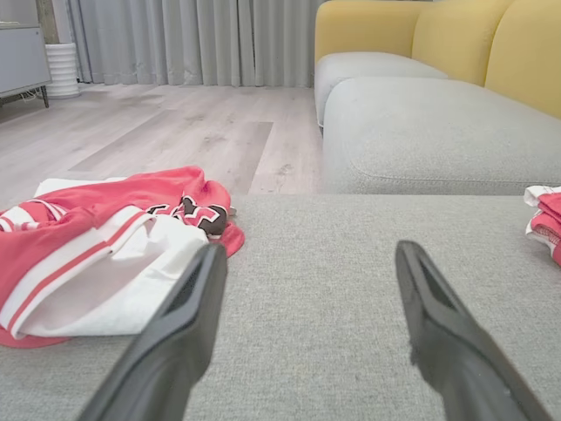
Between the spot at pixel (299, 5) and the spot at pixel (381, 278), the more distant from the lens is the spot at pixel (299, 5).
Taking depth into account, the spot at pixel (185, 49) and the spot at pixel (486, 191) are 3448 millimeters apart.
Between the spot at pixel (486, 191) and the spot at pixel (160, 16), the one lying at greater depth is the spot at pixel (160, 16).
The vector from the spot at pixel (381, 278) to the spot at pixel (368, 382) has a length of 94 millimeters.
